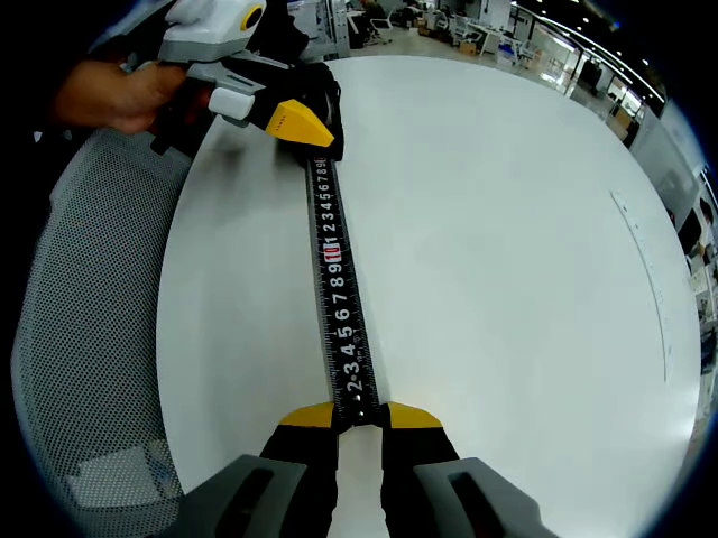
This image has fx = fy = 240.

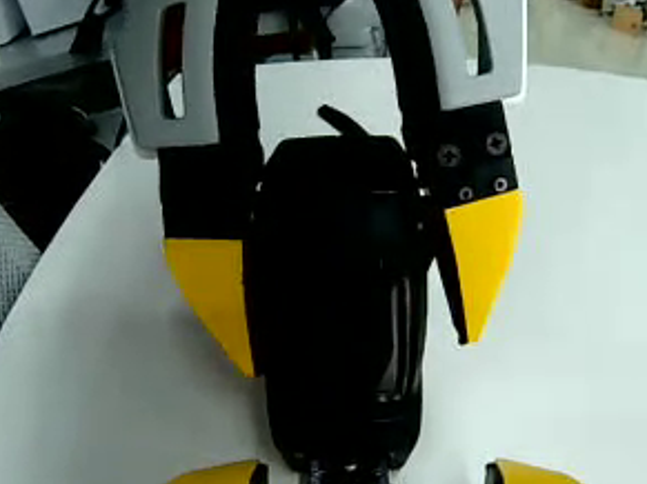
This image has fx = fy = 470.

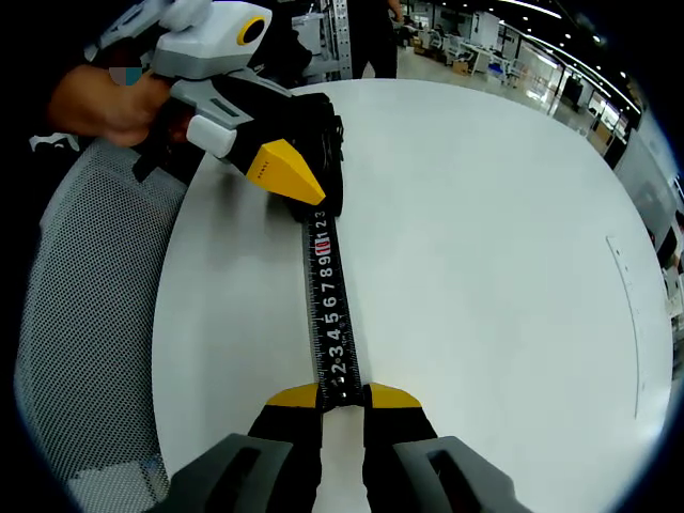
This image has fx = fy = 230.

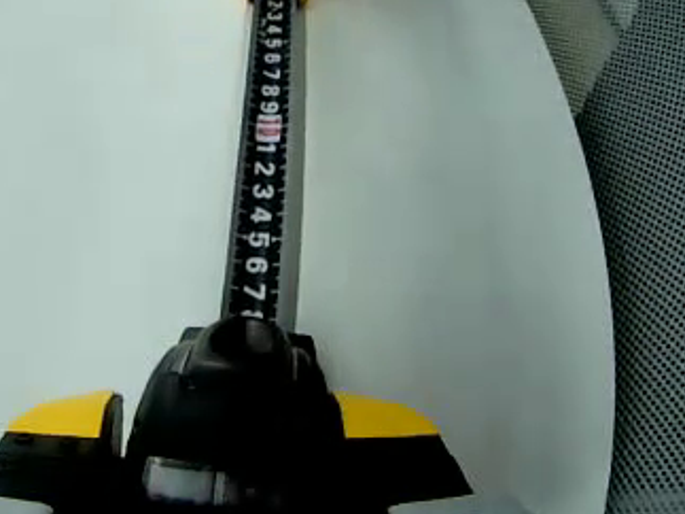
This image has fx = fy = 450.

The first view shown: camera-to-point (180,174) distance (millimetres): 218
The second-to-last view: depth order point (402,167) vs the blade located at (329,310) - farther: point (402,167)
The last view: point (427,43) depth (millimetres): 233
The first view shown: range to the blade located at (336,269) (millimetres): 131
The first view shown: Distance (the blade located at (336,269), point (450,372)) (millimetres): 92
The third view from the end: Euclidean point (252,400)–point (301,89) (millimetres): 306
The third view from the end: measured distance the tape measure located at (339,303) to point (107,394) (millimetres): 118
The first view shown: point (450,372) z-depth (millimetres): 130
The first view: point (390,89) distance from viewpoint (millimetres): 244
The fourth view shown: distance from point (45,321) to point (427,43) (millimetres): 241
